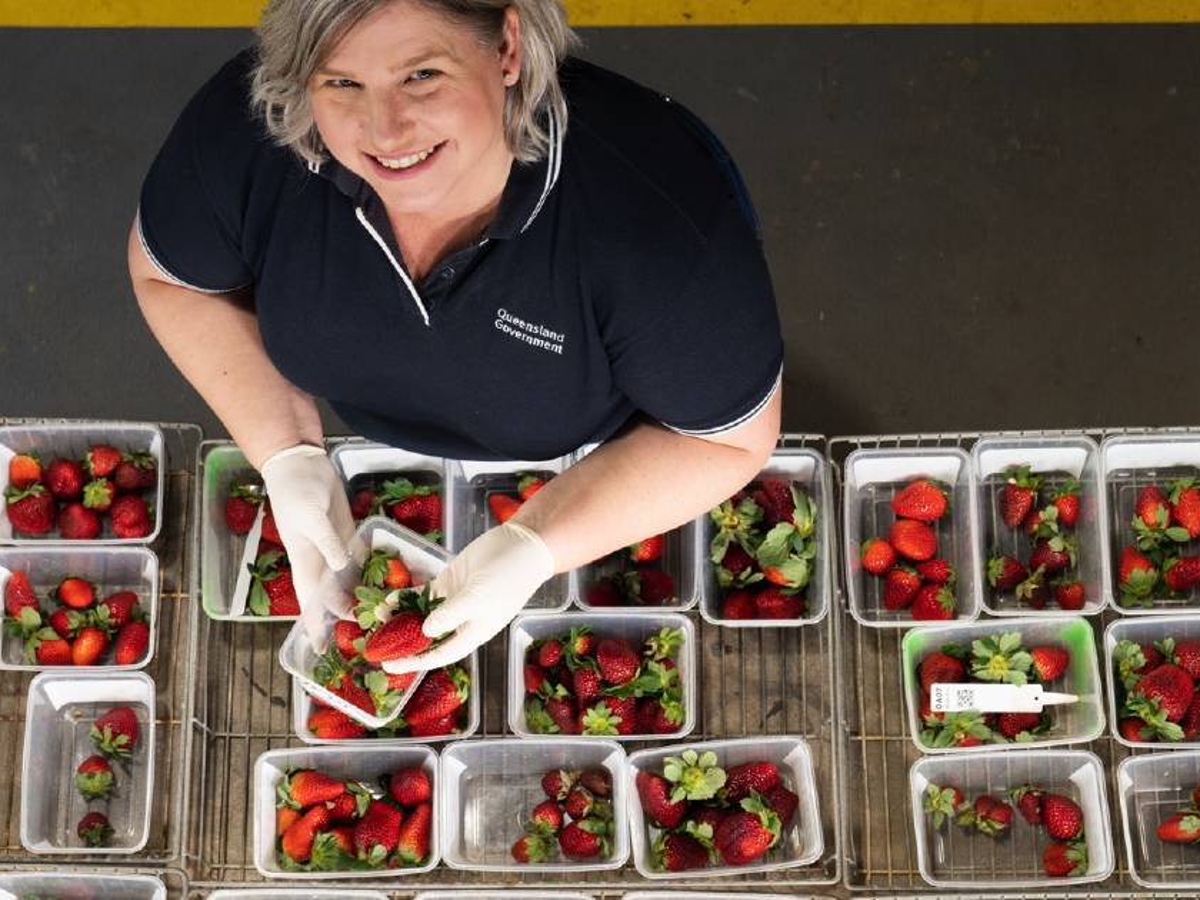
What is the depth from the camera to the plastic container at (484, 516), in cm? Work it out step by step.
Edge pixels: (528, 461), (528, 612)
True size across the view ≈ 29.6 cm
Size in the image = 612 - 461 = 151 px
Focal length ≈ 1370 px
Depth = focal length * true size / size in the image = 1370 * 29.6 / 151 = 268.6 cm
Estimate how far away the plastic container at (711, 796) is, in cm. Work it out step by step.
Edge pixels: (630, 807), (821, 807)
True size across the view ≈ 34.9 cm
Size in the image = 821 - 630 = 191 px
Depth = focal length * true size / size in the image = 1370 * 34.9 / 191 = 250.3 cm
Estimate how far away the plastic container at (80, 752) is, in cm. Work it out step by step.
Edge pixels: (88, 673), (88, 854)
True size across the view ≈ 34.6 cm
Size in the image = 854 - 673 = 181 px
Depth = focal length * true size / size in the image = 1370 * 34.6 / 181 = 261.9 cm
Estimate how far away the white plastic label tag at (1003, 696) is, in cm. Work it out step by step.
Edge pixels: (928, 698), (1078, 698)
True size across the view ≈ 27.1 cm
Size in the image = 1078 - 928 = 150 px
Depth = focal length * true size / size in the image = 1370 * 27.1 / 150 = 247.5 cm
